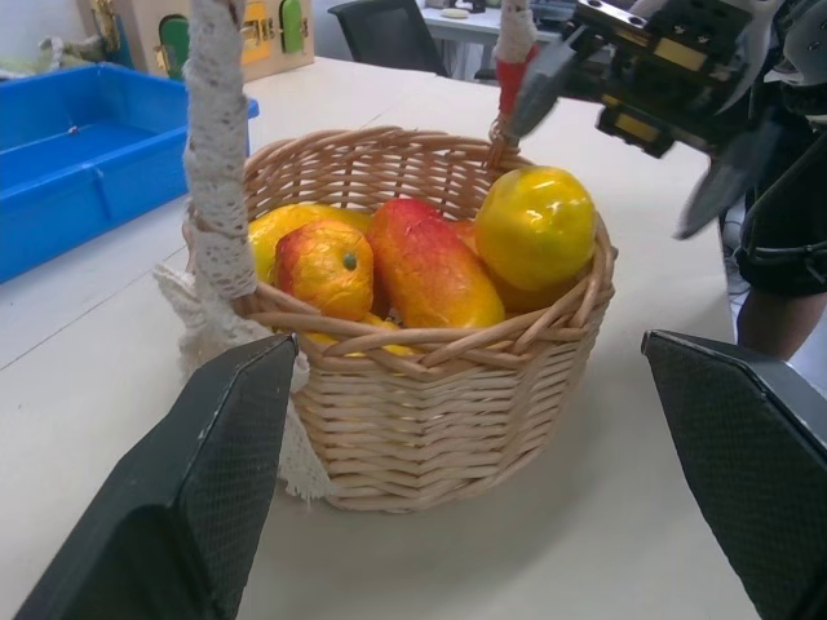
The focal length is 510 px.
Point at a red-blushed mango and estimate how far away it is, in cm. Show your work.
Position in the image: (432, 264)
Edge pixels: (384, 291), (470, 248)
Size in the image = sqrt((470 - 384)**2 + (291 - 248)**2) = 96 px
Actual size ~ 4.6 cm
Depth = focal length * actual size / size in the image = 510 * 4.6 / 96 = 24.4 cm
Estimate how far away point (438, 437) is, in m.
0.184
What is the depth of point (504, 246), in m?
0.224
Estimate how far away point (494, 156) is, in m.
0.299
